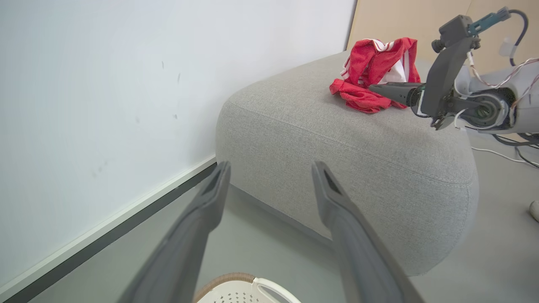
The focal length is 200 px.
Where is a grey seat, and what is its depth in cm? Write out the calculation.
Location: (337, 143)
Endpoints: (241, 90), (471, 221)
Apparent size = √((471 - 241)² + (221 - 90)²) = 265 px
Real size ≈ 49.9 cm
Depth = focal length · real size / apparent size = 200 · 49.9 / 265 = 37.7 cm
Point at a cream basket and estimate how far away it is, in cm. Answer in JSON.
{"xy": [244, 290], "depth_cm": 33.8}
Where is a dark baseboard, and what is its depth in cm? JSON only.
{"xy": [126, 223], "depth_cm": 49.8}
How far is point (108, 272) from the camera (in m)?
0.43
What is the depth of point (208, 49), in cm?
51.9
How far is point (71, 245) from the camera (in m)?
0.40
